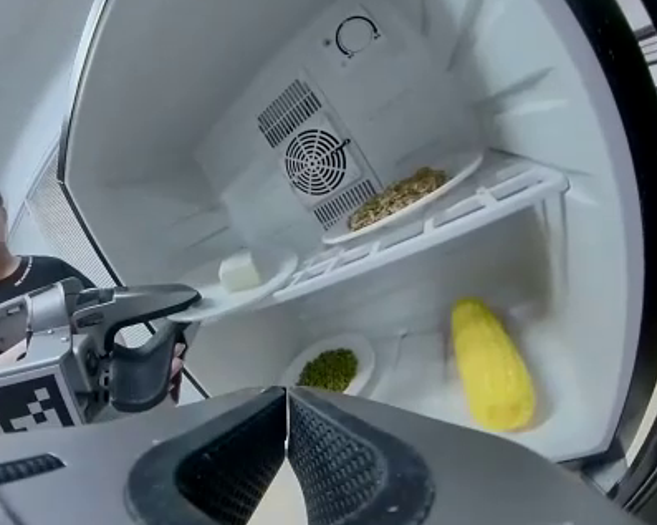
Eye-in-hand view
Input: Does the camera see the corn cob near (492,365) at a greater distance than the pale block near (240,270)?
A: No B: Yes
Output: A: No
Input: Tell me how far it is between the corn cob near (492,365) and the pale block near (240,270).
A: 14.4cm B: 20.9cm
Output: B: 20.9cm
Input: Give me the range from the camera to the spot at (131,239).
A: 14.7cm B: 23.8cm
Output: B: 23.8cm
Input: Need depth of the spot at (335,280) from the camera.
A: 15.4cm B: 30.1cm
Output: A: 15.4cm
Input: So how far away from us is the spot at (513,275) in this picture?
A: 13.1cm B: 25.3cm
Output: B: 25.3cm
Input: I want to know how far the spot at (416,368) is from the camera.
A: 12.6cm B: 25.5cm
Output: B: 25.5cm
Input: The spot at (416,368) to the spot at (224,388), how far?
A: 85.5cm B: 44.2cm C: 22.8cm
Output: C: 22.8cm
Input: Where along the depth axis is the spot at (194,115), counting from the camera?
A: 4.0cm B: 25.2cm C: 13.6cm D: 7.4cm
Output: B: 25.2cm
